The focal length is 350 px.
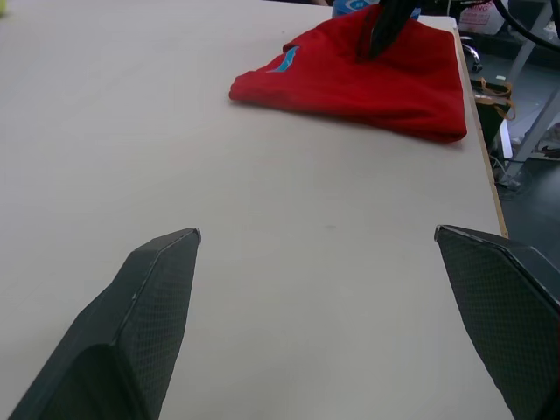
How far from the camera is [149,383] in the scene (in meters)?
0.063

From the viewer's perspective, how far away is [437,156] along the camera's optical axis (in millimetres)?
288

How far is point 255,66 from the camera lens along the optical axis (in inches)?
15.39

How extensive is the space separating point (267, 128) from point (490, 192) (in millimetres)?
185

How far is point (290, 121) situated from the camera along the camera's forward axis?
30.7 centimetres

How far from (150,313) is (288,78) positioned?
328 mm

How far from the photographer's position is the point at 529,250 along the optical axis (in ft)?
0.232

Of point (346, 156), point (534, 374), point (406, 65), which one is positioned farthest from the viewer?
point (406, 65)

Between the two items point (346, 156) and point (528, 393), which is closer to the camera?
point (528, 393)

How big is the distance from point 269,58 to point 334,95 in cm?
12.3

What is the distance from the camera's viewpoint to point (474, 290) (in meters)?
0.081

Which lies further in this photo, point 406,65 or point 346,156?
point 406,65

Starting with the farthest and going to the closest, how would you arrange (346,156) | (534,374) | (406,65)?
(406,65) → (346,156) → (534,374)

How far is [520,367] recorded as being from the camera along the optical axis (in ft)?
0.216

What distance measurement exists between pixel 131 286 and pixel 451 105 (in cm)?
34.3

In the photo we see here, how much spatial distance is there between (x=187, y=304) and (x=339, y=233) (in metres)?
0.140

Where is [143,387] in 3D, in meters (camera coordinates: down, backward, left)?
(0.032, -0.061, 0.024)

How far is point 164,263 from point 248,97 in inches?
11.05

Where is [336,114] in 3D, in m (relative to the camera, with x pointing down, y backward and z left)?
(-0.088, -0.317, -0.052)

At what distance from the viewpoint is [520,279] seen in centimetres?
6.5

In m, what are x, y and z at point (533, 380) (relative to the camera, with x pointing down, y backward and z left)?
(0.031, -0.063, -0.047)

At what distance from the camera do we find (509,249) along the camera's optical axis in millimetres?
72
